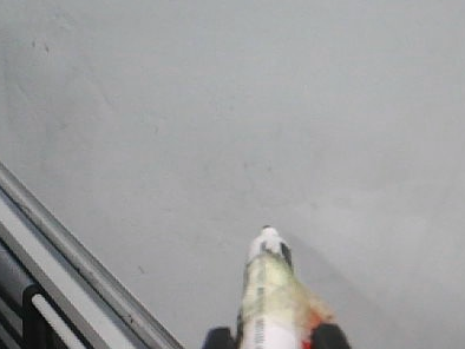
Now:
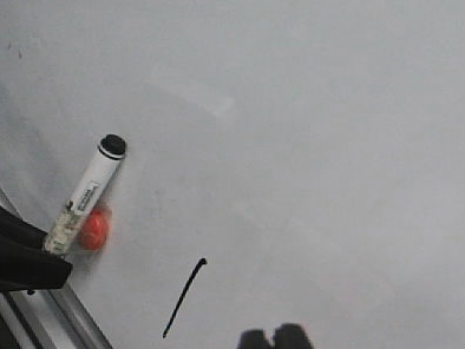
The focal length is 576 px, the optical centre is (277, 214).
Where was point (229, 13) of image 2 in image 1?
out of view
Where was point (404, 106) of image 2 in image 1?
out of view
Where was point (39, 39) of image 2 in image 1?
[63, 18]
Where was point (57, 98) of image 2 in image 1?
[97, 83]
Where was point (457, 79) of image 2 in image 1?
out of view
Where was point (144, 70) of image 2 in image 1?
out of view
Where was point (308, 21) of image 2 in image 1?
out of view
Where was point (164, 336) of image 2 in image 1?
out of view
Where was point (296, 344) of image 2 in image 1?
on the gripper
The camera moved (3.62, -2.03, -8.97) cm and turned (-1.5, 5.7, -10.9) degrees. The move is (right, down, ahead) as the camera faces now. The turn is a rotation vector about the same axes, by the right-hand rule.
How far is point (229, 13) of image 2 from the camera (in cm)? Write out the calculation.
In image 1: out of view, so can't triangulate
Depth ≈ 26.7 cm
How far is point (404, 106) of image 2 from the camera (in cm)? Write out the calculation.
In image 1: out of view, so can't triangulate
Depth ≈ 21.4 cm
